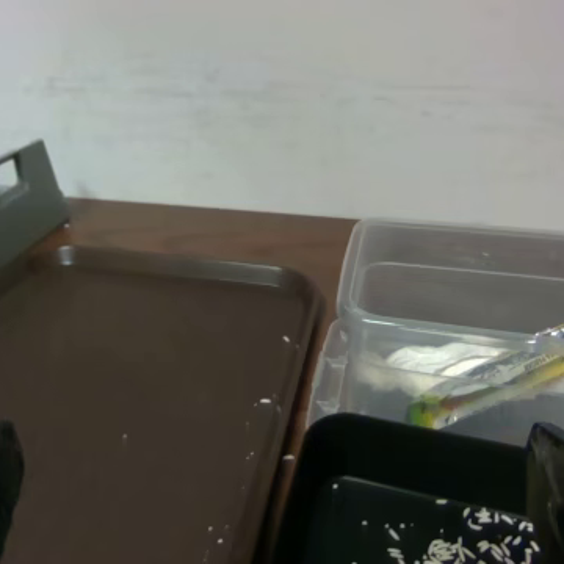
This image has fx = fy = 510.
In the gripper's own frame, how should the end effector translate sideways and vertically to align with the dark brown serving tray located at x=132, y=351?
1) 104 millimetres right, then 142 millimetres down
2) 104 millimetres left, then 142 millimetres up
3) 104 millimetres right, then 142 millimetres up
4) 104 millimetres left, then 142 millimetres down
4) 104 millimetres left, then 142 millimetres down
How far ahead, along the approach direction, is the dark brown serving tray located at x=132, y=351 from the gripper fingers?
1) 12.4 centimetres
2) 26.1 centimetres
2) 26.1 centimetres
